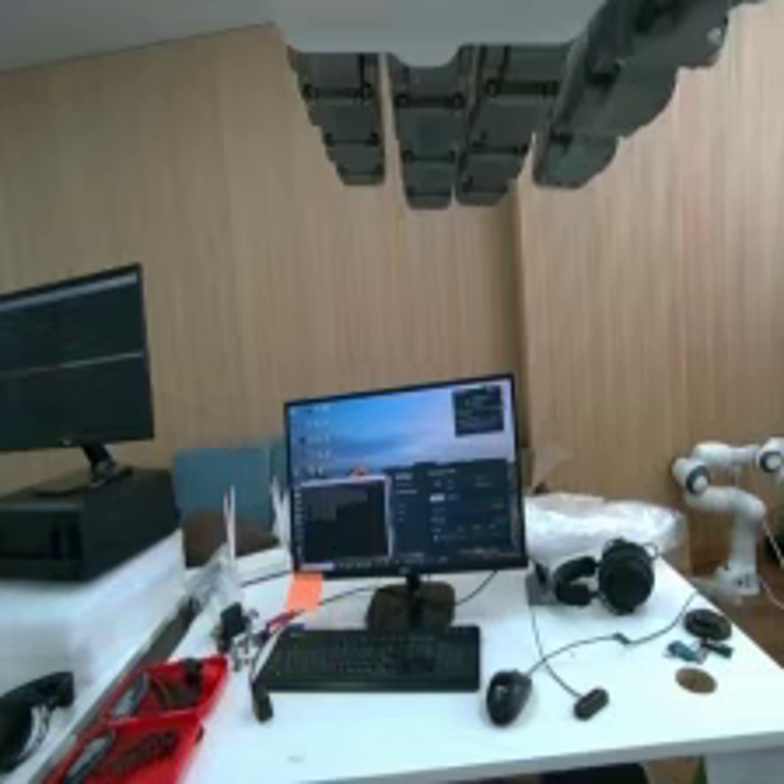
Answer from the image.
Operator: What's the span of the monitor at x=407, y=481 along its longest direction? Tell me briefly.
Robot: The length of the monitor at x=407, y=481 is about 53 centimetres.
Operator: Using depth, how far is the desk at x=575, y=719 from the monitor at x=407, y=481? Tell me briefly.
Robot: The straight-line distance between the desk at x=575, y=719 and the monitor at x=407, y=481 is 48 centimetres.
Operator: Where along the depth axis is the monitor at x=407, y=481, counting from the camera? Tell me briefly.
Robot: Relative to the camera, the monitor at x=407, y=481 sits at a depth of 109 centimetres.
